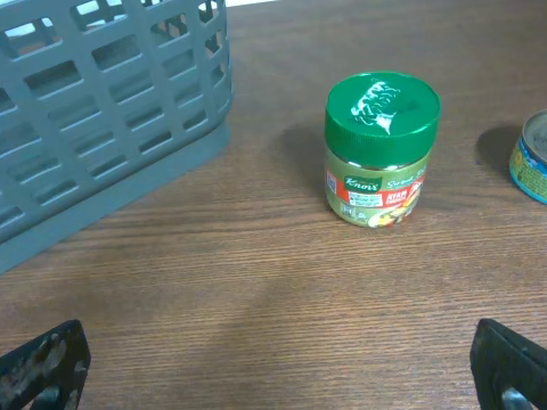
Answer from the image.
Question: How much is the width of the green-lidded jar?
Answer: 6.0 cm

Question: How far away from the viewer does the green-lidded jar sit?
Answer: 21.6 cm

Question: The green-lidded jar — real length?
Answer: 10.2 cm

